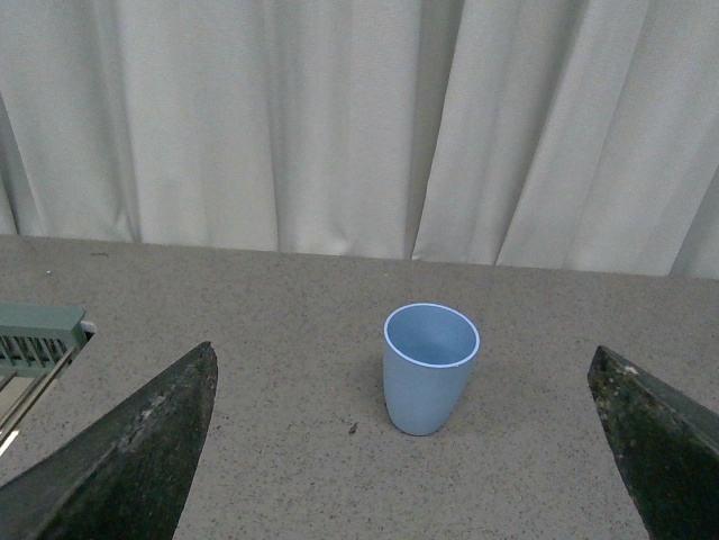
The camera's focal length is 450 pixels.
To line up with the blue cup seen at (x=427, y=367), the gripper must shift right.
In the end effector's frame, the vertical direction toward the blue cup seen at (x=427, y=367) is down.
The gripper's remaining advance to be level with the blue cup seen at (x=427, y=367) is 185 millimetres.
